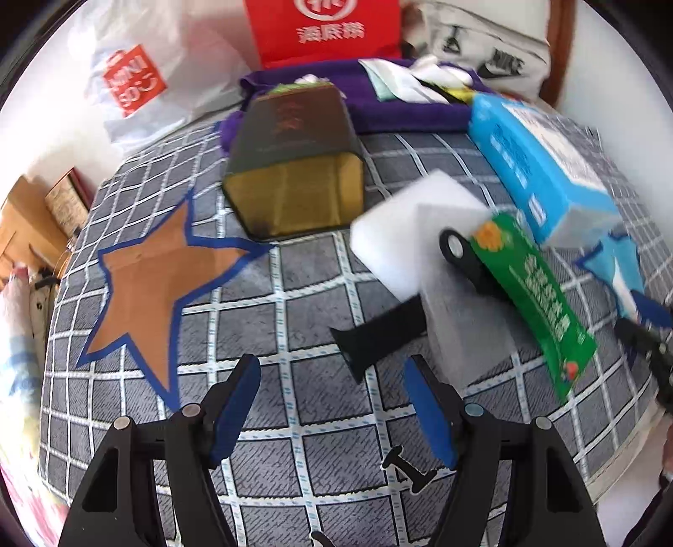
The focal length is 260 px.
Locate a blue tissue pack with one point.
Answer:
(542, 168)

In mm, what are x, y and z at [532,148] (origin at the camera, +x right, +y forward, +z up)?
(150, 127, 108)

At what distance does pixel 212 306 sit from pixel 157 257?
8.1 centimetres

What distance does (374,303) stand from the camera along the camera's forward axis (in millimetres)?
144

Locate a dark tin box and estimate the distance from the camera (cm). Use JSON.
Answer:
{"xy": [294, 168], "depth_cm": 12.1}

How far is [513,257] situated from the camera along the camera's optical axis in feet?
0.39

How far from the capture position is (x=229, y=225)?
0.588ft

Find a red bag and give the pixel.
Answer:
(328, 30)

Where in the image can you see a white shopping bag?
(134, 84)

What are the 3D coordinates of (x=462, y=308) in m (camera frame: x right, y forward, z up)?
(0.064, 0.116, -0.008)

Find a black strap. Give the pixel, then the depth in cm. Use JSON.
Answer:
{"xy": [378, 341], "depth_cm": 12.1}

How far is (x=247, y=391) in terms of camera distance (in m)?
0.10

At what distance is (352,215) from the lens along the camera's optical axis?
0.16 metres

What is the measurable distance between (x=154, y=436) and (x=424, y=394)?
0.10 meters

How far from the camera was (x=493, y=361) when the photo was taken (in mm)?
121

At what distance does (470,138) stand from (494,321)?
211mm

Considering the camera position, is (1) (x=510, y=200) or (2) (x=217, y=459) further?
(1) (x=510, y=200)

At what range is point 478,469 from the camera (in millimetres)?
47

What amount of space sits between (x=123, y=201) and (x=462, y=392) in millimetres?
381

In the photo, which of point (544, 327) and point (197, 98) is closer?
point (544, 327)

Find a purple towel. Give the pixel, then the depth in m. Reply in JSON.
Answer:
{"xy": [403, 105], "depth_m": 0.190}

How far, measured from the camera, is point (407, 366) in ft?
0.36

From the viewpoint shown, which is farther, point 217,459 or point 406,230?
point 406,230
